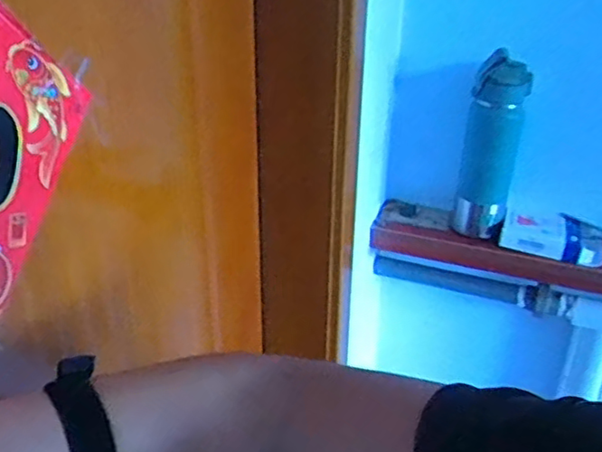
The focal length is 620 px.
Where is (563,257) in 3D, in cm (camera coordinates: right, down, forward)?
(40.1, 4.8, 94.2)

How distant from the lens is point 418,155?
3.353 ft

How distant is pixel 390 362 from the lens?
1.177 metres

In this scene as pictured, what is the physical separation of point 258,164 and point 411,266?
1.397 ft

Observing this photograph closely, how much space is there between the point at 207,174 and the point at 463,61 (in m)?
0.473

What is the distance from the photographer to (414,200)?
1.056 meters

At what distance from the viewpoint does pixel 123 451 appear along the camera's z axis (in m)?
0.303

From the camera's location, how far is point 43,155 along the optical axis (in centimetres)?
42.1

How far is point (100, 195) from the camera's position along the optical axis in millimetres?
631

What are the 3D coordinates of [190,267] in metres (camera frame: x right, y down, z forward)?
(-0.126, 0.047, 0.700)

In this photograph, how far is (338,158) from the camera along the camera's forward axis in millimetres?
763

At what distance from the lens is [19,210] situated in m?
0.406

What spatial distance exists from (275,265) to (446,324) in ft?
1.366

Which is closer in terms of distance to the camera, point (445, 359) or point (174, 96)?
point (174, 96)

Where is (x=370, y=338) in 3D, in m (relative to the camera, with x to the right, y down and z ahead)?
(0.131, 0.214, 1.171)

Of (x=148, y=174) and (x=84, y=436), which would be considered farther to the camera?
(x=148, y=174)

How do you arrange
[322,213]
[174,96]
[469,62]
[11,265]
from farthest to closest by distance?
1. [469,62]
2. [322,213]
3. [174,96]
4. [11,265]

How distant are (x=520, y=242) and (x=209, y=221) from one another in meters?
0.531

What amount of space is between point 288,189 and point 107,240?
24.6cm

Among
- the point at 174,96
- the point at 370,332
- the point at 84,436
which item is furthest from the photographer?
the point at 370,332

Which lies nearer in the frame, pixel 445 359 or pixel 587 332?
pixel 587 332

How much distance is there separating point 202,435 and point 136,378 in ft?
0.152

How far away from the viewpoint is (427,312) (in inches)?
44.09
